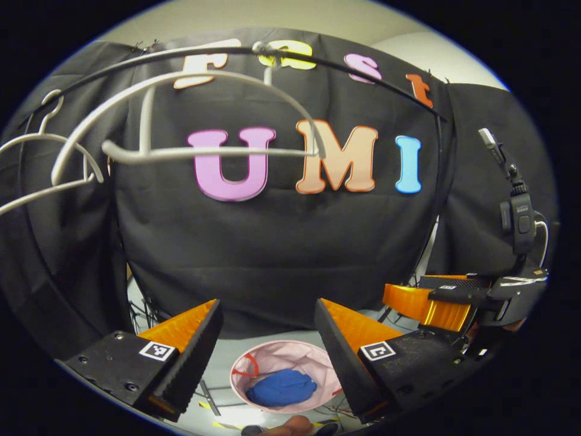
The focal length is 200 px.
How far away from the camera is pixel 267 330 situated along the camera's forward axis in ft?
2.845

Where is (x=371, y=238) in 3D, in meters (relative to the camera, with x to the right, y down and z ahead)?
(0.330, 0.094, 0.735)

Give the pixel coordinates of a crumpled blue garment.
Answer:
(282,387)

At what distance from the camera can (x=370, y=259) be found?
756 mm

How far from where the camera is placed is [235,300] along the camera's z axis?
2.396ft

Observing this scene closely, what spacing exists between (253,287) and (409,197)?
0.802 meters

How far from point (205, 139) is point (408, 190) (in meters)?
0.837

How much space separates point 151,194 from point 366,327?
0.759 meters

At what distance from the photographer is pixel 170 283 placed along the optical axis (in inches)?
25.99

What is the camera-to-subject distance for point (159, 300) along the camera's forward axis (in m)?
0.677

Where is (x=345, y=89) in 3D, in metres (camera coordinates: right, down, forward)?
(0.253, -0.615, 0.631)

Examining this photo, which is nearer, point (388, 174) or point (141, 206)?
point (141, 206)

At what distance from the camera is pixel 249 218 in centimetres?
66.7

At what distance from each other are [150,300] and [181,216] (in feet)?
1.767

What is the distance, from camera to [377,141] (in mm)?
683

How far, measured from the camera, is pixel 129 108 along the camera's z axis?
0.432m

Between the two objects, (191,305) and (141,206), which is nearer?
(141,206)
